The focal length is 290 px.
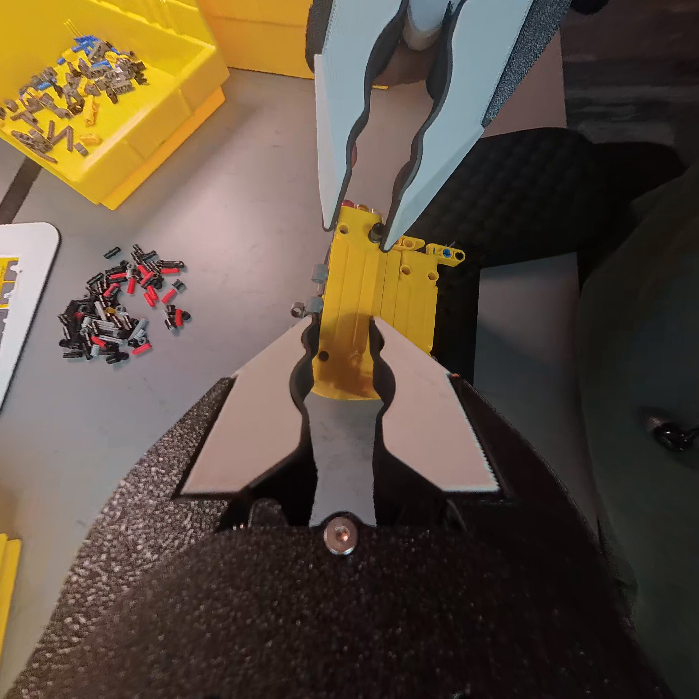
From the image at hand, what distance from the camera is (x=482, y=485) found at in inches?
2.54

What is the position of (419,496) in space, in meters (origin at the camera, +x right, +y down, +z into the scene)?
(0.016, 0.034, 0.067)

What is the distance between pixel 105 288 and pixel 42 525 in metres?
0.206

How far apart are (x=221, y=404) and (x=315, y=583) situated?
54mm

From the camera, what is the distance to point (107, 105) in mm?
363

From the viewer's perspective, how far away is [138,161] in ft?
0.971

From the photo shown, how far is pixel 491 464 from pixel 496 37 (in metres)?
0.153

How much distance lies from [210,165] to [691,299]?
414 mm

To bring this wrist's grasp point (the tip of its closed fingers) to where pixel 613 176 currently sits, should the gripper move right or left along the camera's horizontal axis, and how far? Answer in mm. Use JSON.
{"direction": "right", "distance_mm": 224}

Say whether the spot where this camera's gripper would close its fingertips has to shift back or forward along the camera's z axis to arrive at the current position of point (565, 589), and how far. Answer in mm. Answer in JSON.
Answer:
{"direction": "back", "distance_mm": 104}

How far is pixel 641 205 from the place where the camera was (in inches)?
9.32

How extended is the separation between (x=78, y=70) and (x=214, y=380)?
48.8cm

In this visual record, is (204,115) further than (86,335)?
Yes

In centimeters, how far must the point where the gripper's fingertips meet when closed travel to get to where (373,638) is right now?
12.4

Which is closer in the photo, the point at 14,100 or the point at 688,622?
the point at 688,622

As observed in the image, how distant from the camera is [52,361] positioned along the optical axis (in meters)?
0.273

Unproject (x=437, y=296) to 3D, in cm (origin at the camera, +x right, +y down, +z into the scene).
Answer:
(5.4, -3.3, 18.1)

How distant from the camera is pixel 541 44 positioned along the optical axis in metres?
0.112

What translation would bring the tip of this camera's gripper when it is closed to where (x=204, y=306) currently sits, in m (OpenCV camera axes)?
(-0.136, -0.026, 0.122)

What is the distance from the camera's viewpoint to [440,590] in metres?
0.046

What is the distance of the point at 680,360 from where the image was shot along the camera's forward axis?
15.4cm

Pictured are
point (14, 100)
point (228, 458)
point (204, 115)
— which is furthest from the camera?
point (14, 100)

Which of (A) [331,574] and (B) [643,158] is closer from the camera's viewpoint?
(A) [331,574]

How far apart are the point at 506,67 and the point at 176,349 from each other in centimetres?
28.6

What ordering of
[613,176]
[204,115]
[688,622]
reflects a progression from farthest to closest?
[204,115] > [613,176] > [688,622]

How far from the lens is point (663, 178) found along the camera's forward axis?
33.1cm

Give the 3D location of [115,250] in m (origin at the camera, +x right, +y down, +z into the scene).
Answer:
(-0.238, -0.101, 0.298)
